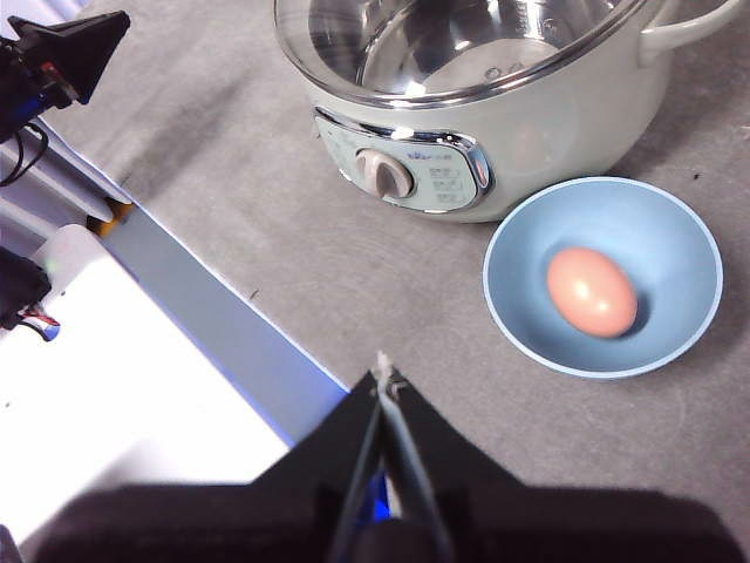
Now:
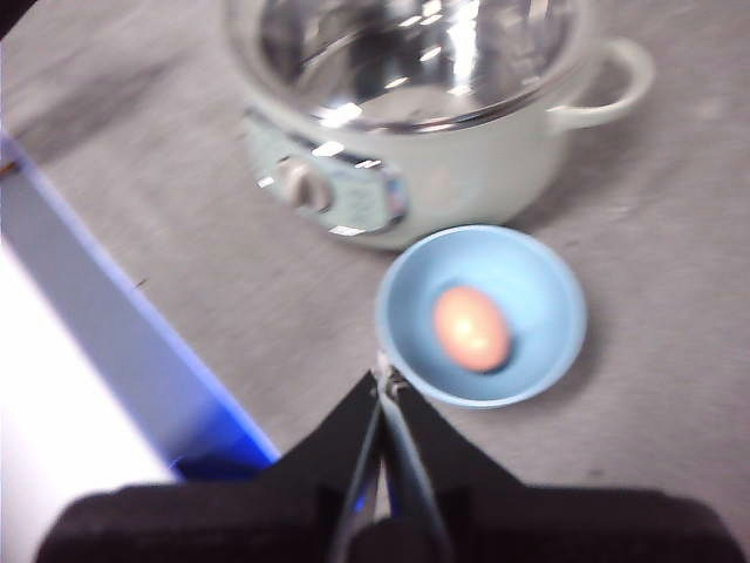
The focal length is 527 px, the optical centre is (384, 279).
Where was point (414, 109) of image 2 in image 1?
[485, 69]
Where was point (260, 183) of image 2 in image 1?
[345, 178]
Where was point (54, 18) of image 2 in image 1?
[134, 61]
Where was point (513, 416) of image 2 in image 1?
[653, 380]
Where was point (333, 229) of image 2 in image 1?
[422, 211]
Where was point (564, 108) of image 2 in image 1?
[659, 26]
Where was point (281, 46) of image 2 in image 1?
[337, 37]
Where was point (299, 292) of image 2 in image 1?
[400, 281]
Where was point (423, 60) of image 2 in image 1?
[490, 11]
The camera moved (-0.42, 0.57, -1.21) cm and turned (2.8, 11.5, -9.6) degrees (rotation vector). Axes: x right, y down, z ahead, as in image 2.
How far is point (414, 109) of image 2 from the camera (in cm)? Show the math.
Match in image 1: (485, 69)
Lens distortion: small
With the camera's turn undone = (485, 69) rotated by (-2.8, -11.5, 9.6) degrees = (408, 113)
Disparity in x = 408 − 414 = -6 px, too small to triangulate
Depth ≈ 46.4 cm
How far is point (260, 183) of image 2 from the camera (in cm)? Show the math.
Match in image 1: (345, 178)
Lens distortion: small
With the camera's turn undone = (345, 178) rotated by (-2.8, -11.5, 9.6) degrees = (253, 187)
Disparity in x = 253 − 260 = -7 px, too small to triangulate
Depth ≈ 45.0 cm
